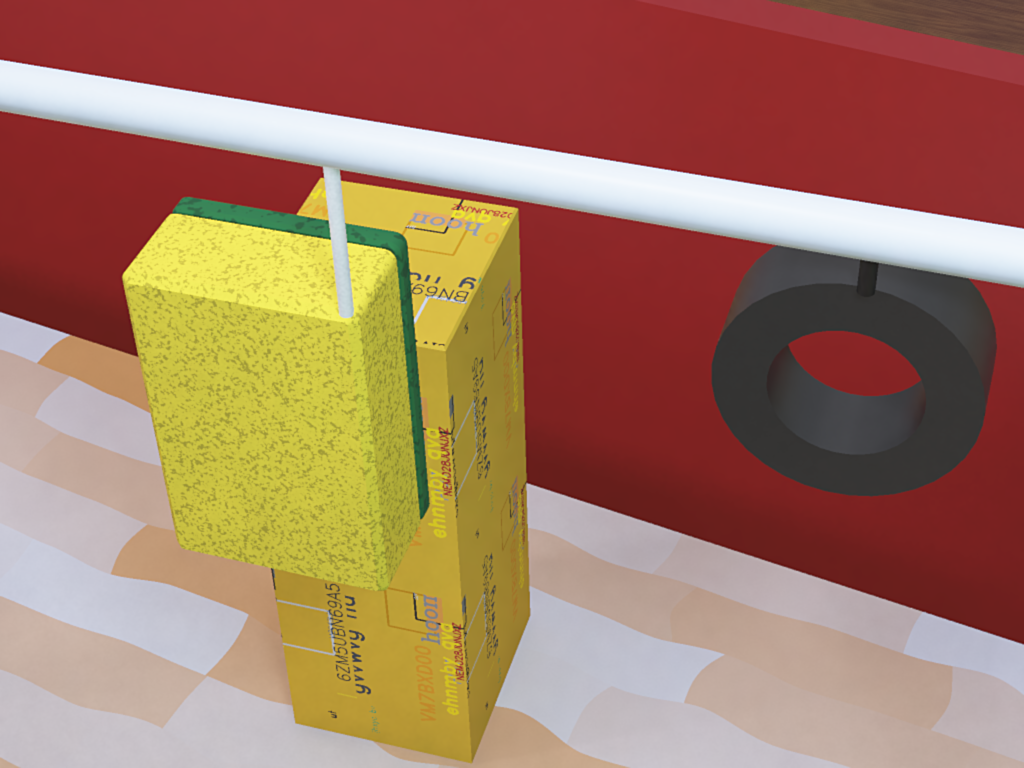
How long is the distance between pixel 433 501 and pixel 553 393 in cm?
29.0

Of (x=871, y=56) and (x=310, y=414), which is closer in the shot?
(x=310, y=414)

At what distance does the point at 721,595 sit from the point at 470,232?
0.211m

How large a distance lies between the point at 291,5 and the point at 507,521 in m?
0.269

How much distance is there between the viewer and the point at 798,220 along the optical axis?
355mm

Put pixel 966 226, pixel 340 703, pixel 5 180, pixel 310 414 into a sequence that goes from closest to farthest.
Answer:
pixel 966 226 < pixel 310 414 < pixel 340 703 < pixel 5 180

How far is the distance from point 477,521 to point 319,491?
175 mm

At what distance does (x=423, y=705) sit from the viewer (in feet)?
2.164

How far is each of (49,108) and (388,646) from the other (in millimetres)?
293

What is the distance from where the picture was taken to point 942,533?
0.819 meters

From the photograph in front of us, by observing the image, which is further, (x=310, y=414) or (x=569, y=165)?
(x=310, y=414)

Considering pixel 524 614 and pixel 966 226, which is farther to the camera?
pixel 524 614

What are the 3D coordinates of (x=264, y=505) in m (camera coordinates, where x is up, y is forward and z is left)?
(-0.029, 0.460, 0.060)

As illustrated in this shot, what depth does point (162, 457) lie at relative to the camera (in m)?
0.461

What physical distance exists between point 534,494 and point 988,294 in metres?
0.196

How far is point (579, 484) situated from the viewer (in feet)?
2.973

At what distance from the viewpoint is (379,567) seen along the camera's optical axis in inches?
18.20

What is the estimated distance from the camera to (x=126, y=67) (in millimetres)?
875

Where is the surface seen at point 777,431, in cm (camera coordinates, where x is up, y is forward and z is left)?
(-1.0, 39.5, -5.5)

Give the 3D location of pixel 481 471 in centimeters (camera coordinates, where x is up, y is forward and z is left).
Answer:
(-2.8, 61.5, 1.0)

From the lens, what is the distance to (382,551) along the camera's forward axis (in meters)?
0.460

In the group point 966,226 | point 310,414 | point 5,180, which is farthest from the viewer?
point 5,180

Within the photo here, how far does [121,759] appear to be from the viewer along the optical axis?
679mm
